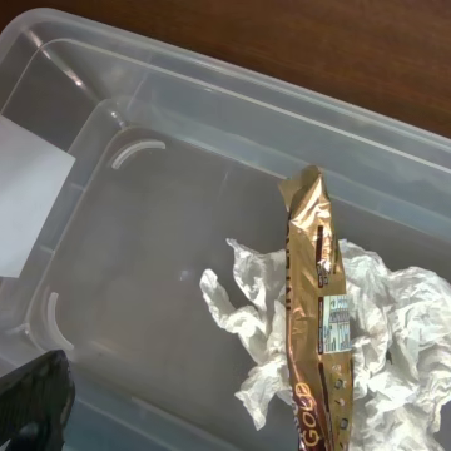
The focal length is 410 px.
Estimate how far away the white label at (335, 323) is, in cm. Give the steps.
Real size: about 2.9 cm
Endpoints: (334, 296), (336, 351)
Apparent size = sqrt((336 - 334)^2 + (351 - 296)^2) = 55 px
Distance from the camera = focal length * real size / apparent size = 410 * 2.9 / 55 = 21.6 cm
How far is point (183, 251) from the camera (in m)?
0.265
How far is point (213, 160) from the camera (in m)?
0.275
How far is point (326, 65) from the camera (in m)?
0.288
